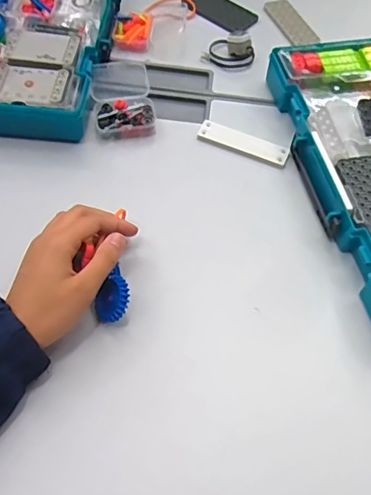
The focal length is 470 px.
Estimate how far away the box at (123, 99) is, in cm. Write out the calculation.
Opposite edges: (123, 60), (123, 139)
Actual size ≈ 8.7 cm
Apparent size = 139 − 60 = 79 px
Depth = focal length × actual size ÷ apparent size = 470 × 8.7 ÷ 79 = 51.8 cm
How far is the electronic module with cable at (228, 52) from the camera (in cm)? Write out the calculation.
Opposite edges: (201, 56), (254, 56)
Actual size ≈ 6.5 cm
Apparent size = 254 − 201 = 53 px
Depth = focal length × actual size ÷ apparent size = 470 × 6.5 ÷ 53 = 57.6 cm
